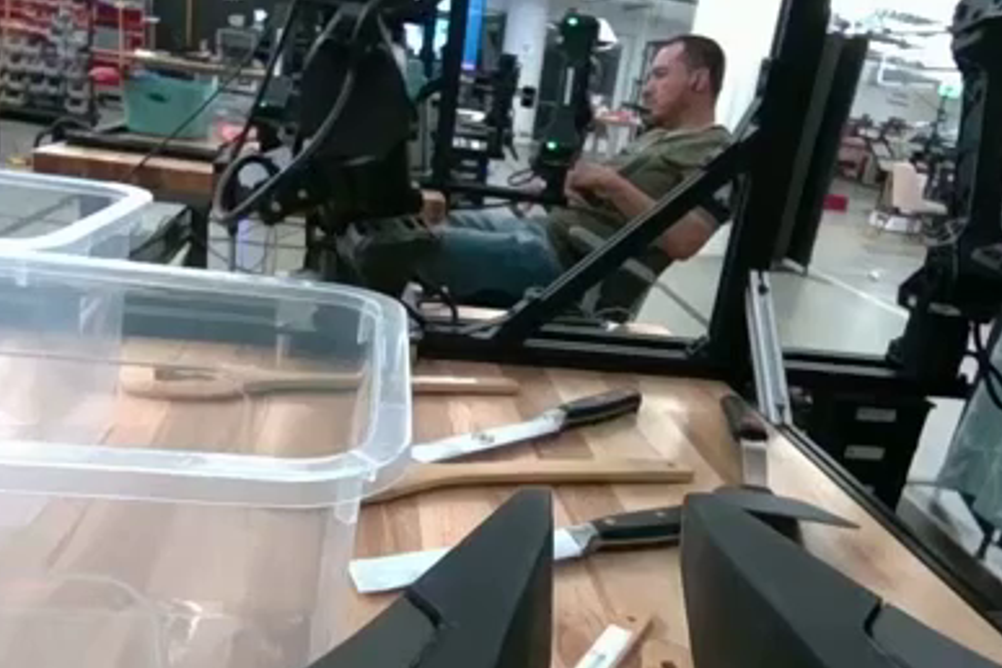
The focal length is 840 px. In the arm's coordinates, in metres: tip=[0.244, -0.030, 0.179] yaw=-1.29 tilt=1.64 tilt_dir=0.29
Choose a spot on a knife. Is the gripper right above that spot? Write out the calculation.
Knife: at (643, 529)
Where the gripper would land: below the picture
Error right in the picture ≈ 0.067 m
Error up in the picture ≈ 0.361 m
Picture right, in the arm's axes = (cos(yaw), sin(yaw)) = (cos(-1.29), sin(-1.29)) = (0.277, -0.961)
Picture up, in the arm's axes = (-sin(yaw), cos(yaw)) = (0.961, 0.277)
Move = error right × picture right + error up × picture up = 0.067 × (0.277, -0.961) + 0.361 × (0.961, 0.277) = (0.365, 0.036) m
Target = tip + move = (0.244, -0.030) + (0.365, 0.036) = (0.609, 0.006) m
Length of the move = √(0.365² + 0.036²) = 0.367 m
Lined up (within 0.02 m)? 0.367 ≥ 0.02, so no
